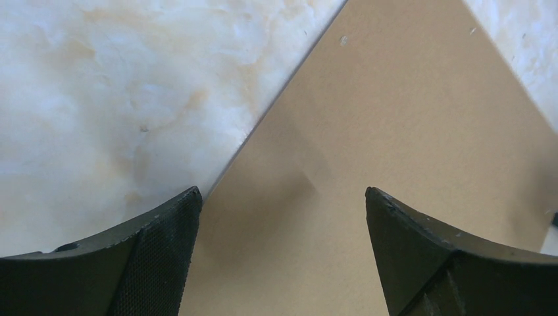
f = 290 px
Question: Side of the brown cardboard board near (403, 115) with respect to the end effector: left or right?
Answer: Measured against the claw, the brown cardboard board near (403, 115) lies right.

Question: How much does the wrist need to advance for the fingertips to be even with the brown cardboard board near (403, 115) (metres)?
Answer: To be level with the brown cardboard board near (403, 115), the gripper must still advance 0.079 metres.

